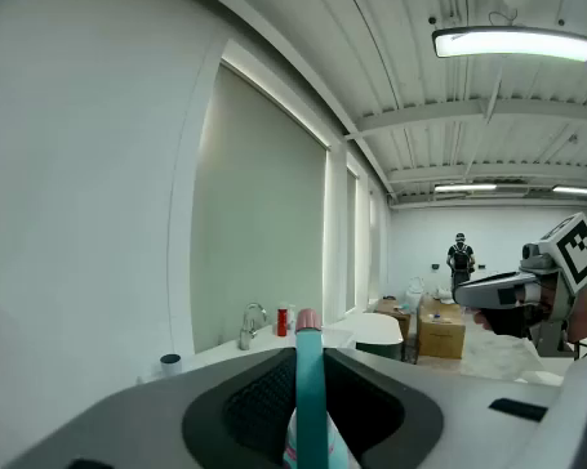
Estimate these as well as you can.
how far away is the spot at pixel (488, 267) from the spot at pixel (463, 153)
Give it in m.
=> That's roughly 2.78 metres.
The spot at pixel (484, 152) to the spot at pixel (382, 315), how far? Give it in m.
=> Around 3.04 metres, point to point.
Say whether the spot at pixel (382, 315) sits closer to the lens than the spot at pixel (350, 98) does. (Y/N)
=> N
